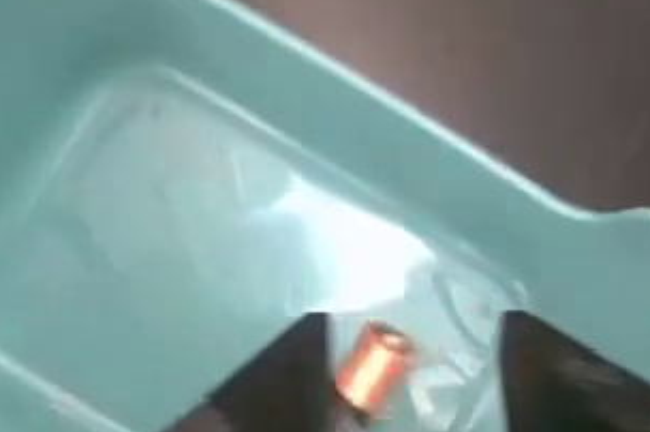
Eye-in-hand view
[request] camera frame is x right, y down, z forward. where is the battery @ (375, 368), in cm?
[reply] (1.0, 4.5, 22.1)
